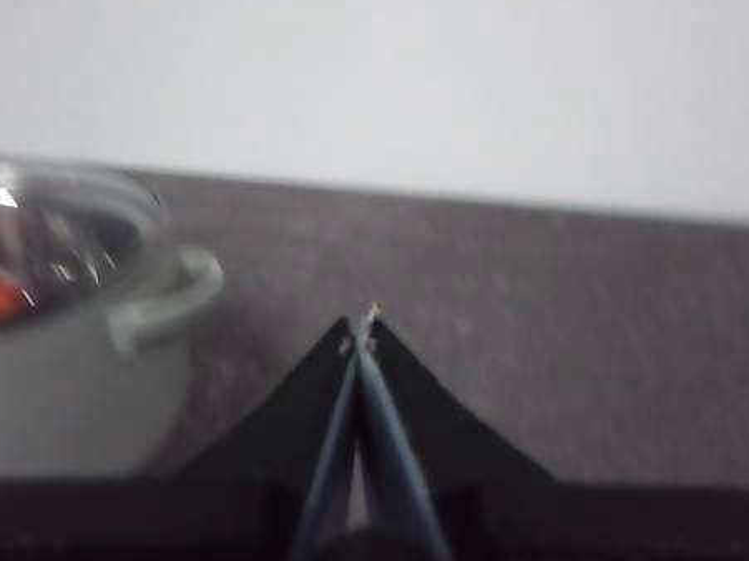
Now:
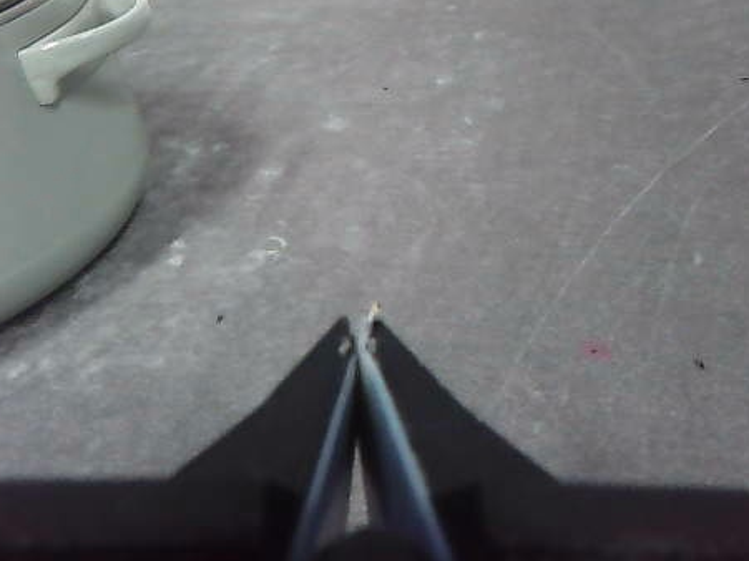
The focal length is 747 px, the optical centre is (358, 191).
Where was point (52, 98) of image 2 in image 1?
[133, 355]
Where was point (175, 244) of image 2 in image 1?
hidden
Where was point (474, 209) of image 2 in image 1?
hidden
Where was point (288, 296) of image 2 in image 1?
hidden
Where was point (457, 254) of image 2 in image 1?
hidden
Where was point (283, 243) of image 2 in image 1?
hidden
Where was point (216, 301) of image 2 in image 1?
hidden
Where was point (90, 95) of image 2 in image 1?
[158, 346]
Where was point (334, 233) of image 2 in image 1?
hidden
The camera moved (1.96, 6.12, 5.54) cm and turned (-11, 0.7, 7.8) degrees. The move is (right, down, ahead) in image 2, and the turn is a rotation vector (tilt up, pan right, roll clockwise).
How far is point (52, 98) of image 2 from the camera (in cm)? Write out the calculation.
In image 1: (133, 355)
Lens distortion: small
With the camera's turn undone = (133, 355) rotated by (11, -0.7, -7.8) degrees = (143, 238)
Shift in y = 238 - 98 = 140 px
Pixels from centre = 238 - 191 = 47 px
Depth = (focal length * move down - pixels from centre * move ahead) / shift = (747 * 6.12 - 47 * 5.54) / 140 = (4571.64 - 260.38) / 140 = 4311.26 / 140 = 30.8 cm
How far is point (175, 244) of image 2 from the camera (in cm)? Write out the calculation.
In image 1: hidden, so can't triangulate
Depth by eye ~ 38.5 cm
